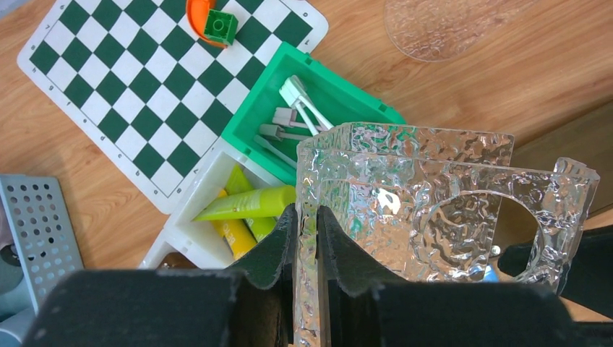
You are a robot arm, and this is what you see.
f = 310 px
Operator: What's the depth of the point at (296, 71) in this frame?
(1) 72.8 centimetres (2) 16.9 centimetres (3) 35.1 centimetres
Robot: (3)
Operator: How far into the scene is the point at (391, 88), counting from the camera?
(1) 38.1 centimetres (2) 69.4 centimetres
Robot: (1)
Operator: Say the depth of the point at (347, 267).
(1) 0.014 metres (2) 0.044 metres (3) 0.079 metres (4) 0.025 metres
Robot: (3)
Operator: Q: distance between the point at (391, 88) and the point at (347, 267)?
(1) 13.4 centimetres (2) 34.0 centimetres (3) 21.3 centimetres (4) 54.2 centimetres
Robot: (2)
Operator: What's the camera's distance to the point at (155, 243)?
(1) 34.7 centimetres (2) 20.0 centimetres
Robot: (1)
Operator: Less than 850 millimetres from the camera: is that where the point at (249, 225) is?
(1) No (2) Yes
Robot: (2)
